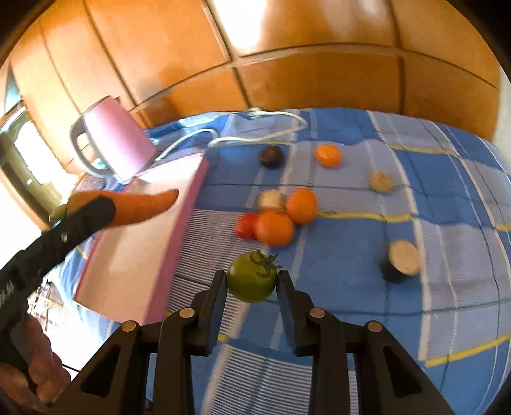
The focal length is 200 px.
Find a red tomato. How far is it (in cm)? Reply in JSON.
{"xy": [246, 225], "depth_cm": 21.0}
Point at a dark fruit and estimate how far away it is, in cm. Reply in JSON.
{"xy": [271, 155], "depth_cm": 28.4}
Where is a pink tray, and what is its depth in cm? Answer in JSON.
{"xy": [150, 233], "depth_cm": 27.6}
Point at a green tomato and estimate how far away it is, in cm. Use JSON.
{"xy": [251, 277], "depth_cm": 10.8}
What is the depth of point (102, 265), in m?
0.261
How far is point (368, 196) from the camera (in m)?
0.208
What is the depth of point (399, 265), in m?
0.125
